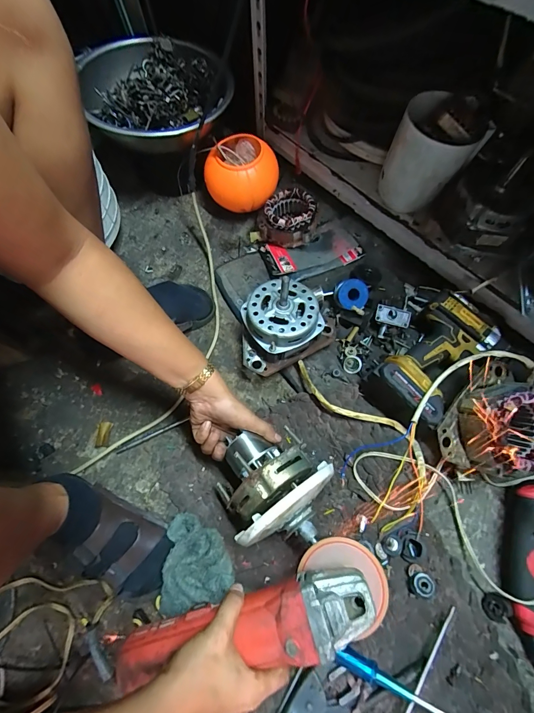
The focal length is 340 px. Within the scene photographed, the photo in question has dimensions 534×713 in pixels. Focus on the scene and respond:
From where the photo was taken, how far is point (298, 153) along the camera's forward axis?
71.9cm

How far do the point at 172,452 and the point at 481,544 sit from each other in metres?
0.48

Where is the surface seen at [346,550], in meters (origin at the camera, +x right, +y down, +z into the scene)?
(0.094, 0.230, 0.408)

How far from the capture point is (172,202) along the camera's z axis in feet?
2.52

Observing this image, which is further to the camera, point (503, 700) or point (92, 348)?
point (92, 348)

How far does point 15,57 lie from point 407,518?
2.124ft

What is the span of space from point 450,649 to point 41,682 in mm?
527

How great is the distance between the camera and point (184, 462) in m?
0.54

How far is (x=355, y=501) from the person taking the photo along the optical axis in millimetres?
504

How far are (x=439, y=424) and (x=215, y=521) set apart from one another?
0.35 meters

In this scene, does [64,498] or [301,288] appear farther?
[301,288]

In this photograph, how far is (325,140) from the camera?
0.71 metres

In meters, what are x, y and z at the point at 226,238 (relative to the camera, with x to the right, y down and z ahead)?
(-0.088, -0.254, 0.725)

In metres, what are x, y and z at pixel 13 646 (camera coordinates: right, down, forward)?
(-0.347, 0.397, 0.459)

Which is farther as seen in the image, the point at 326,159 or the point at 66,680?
the point at 326,159

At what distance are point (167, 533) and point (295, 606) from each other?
22.8cm

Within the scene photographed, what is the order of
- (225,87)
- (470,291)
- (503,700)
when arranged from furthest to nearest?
(225,87) → (470,291) → (503,700)

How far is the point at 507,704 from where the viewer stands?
421 mm

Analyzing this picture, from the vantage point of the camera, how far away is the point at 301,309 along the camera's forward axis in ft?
1.78

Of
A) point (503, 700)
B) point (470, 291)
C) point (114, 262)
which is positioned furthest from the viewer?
point (470, 291)

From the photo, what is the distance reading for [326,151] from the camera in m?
0.71

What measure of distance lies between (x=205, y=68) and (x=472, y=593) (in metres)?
1.01

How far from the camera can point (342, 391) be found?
0.56m
